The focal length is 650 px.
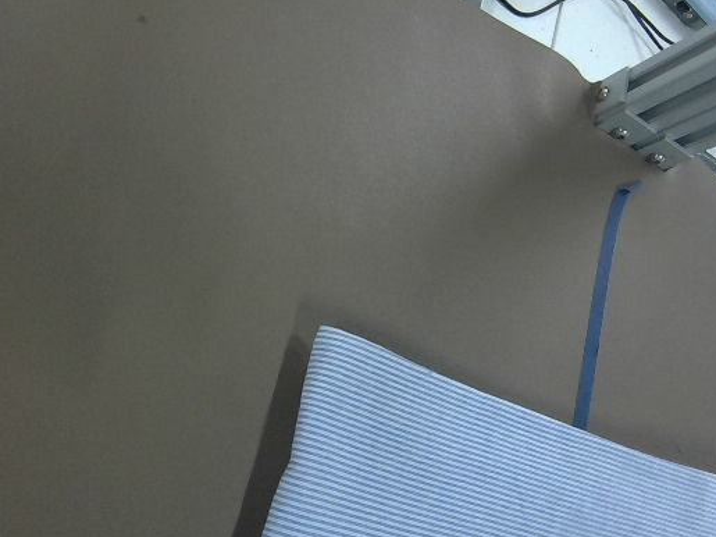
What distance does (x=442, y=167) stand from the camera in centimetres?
33.5

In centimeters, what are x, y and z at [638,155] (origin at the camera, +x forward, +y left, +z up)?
(40.4, -17.4, 7.0)

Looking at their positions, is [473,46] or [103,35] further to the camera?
[473,46]

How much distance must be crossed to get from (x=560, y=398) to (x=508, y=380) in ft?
0.12

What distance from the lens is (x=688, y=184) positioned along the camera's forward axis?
1.400 feet

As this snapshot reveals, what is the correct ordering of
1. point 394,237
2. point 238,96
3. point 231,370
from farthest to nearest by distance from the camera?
point 394,237 > point 238,96 > point 231,370

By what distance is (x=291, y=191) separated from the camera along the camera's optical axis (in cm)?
29.1

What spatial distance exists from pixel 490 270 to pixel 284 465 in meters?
0.14

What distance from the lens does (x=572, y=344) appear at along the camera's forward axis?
13.82 inches

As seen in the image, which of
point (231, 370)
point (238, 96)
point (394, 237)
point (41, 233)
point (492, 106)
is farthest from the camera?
point (492, 106)

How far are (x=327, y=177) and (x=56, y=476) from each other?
6.55 inches

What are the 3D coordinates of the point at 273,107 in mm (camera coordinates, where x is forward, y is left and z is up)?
(296, 39, 74)

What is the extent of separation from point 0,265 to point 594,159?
12.55 inches

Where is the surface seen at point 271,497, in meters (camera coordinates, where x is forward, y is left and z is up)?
(0.260, 0.035, -0.092)

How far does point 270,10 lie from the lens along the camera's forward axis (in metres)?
0.31

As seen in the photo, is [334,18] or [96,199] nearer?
[96,199]

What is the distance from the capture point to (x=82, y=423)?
0.23 m

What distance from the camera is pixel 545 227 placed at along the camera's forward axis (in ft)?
1.18

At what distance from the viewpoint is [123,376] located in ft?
0.80

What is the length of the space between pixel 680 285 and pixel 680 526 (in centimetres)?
14.1

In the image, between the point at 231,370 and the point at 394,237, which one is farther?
the point at 394,237

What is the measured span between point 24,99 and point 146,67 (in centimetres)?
5.1

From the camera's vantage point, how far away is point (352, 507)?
27.1 cm
